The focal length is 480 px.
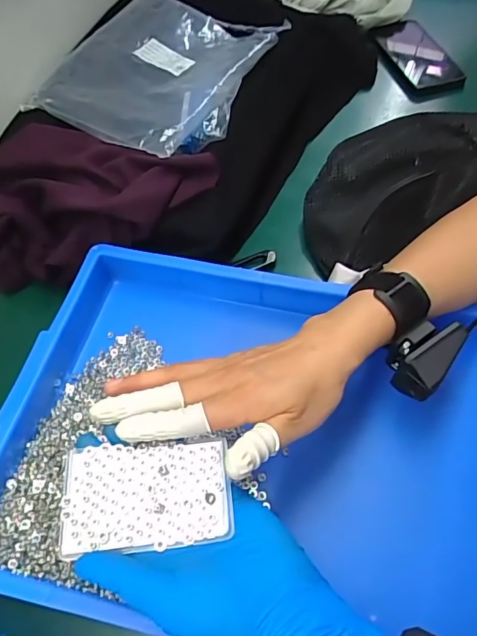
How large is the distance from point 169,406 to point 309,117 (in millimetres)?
455

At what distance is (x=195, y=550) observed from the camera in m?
0.27

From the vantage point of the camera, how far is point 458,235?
1.292 feet

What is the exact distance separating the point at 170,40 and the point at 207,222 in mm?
290

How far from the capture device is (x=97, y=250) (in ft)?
1.54

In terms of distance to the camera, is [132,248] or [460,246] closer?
[460,246]

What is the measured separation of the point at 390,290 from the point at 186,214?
8.68 inches

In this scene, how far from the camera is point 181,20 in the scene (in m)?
0.61

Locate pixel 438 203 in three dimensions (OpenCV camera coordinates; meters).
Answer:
(0.210, -0.121, 0.502)

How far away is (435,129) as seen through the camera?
514 mm

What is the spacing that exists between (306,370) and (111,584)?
16.0 cm

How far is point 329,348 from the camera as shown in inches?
12.89

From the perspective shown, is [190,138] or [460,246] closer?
[460,246]

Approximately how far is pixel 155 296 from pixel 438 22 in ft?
2.62

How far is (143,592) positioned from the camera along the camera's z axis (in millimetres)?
250

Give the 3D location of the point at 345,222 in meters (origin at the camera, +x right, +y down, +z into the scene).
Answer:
(0.108, -0.097, 0.488)

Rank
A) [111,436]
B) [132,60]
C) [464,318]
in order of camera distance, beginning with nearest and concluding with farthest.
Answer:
[111,436], [464,318], [132,60]

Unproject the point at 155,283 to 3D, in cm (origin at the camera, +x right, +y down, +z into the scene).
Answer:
(-8.4, -3.5, 49.1)

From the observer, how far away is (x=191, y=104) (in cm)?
54.8

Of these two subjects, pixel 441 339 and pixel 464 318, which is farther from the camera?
pixel 464 318

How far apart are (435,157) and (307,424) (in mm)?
344

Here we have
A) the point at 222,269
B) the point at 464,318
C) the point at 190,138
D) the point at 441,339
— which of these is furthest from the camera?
the point at 190,138

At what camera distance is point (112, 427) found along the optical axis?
310mm
